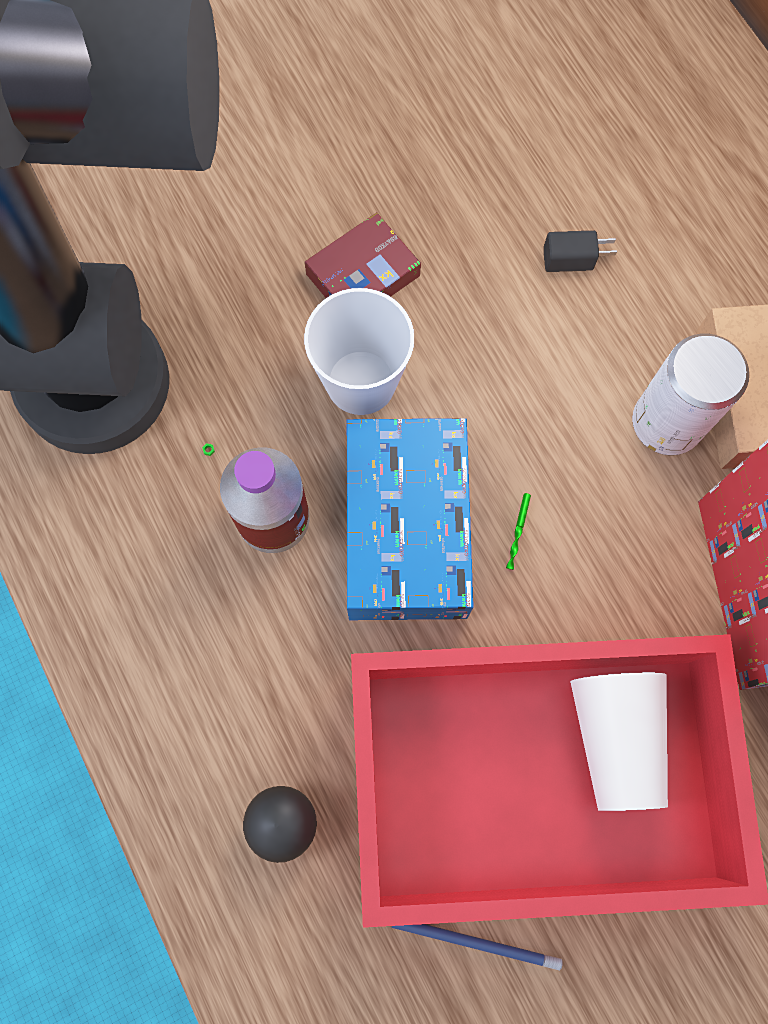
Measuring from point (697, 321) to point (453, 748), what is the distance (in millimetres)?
460

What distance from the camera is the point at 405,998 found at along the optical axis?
2.569ft

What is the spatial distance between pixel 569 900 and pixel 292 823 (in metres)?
0.21

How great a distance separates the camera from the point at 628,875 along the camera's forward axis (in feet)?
2.64

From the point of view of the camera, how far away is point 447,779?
82.4cm

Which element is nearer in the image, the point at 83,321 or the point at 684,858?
the point at 83,321

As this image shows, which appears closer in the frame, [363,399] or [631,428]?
[363,399]

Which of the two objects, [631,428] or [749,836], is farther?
[631,428]

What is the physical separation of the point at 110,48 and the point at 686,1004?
791 mm

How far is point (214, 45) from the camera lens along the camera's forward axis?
2.095 feet

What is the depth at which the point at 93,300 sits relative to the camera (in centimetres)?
75.5

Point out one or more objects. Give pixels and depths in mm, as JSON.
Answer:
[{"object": "pen", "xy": [483, 945], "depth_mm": 785}, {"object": "cup", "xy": [359, 348], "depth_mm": 920}]

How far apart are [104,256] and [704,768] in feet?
2.35

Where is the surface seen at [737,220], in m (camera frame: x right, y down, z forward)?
(0.344, -0.284, 0.968)

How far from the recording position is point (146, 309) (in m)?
0.94

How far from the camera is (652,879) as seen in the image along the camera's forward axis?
0.80 meters

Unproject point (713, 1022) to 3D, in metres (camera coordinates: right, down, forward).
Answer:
(0.258, 0.400, 0.780)

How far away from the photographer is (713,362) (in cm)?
79.6
